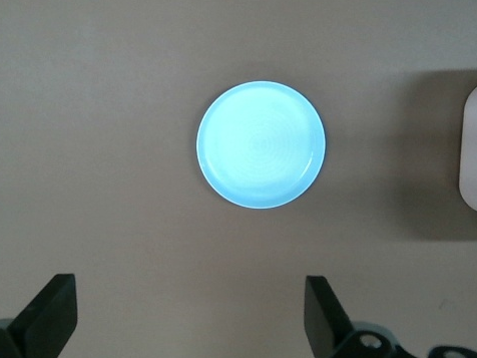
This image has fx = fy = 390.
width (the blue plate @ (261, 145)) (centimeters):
18.6
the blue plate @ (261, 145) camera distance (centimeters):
57.6
